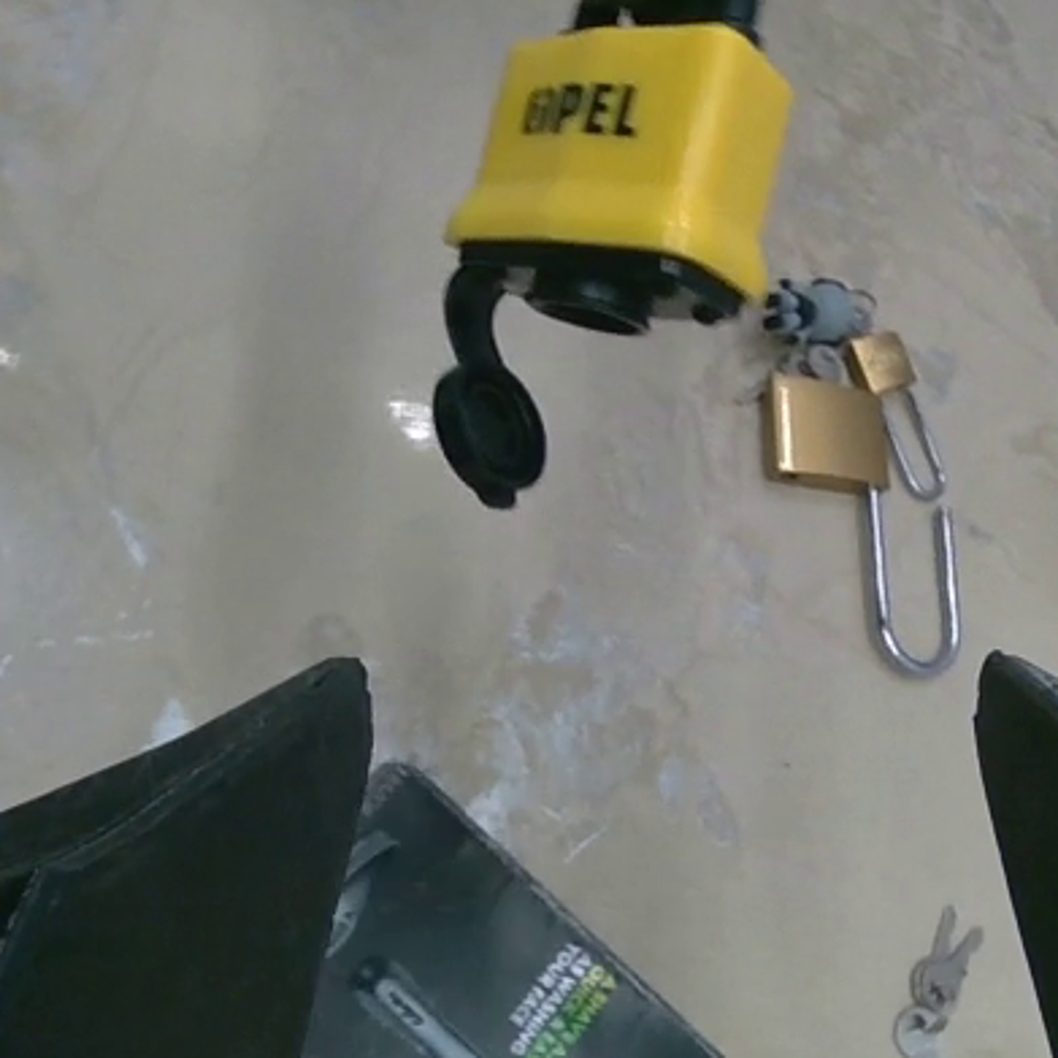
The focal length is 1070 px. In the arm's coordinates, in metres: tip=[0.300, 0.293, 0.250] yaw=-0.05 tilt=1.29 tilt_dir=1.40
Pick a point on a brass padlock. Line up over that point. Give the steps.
Brass padlock: at (826, 442)
Going straight down, the gripper lands at: (420, 834)
Gap right in the picture: about 0.163 m
Gap up in the picture: about 0.178 m
Picture right, in the arm's axes = (cos(yaw), sin(yaw)) = (cos(-0.05), sin(-0.05)) = (0.999, -0.050)
Picture up, in the arm's axes = (-sin(yaw), cos(yaw)) = (0.050, 0.999)
Move = gap right * picture right + gap up * picture up = 0.163 * (0.999, -0.050) + 0.178 * (0.050, 0.999) = (0.172, 0.170) m
Goal = tip + move = (0.300, 0.293) + (0.172, 0.170) = (0.472, 0.463) m
Distance to move = sqrt(0.172^2 + 0.170^2) = 0.242 m
Already lined up (within 0.02 m)? 0.242 >= 0.02, so no
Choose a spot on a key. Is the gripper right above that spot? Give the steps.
Key: at (921, 1024)
Going straight down, the gripper lands at: (420, 834)
Gap right in the picture: about 0.205 m
Gap up in the picture: about -0.054 m
Picture right, in the arm's axes = (cos(yaw), sin(yaw)) = (cos(-0.05), sin(-0.05)) = (0.999, -0.050)
Picture up, in the arm's axes = (-sin(yaw), cos(yaw)) = (0.050, 0.999)
Move = gap right * picture right + gap up * picture up = 0.205 * (0.999, -0.050) + (-0.054) * (0.050, 0.999) = (0.202, -0.064) m
Goal = tip + move = (0.300, 0.293) + (0.202, -0.064) = (0.502, 0.229) m
Distance to move = sqrt(0.202^2 + (-0.064)^2) = 0.212 m
Lined up (within 0.02 m)? 0.212 >= 0.02, so no
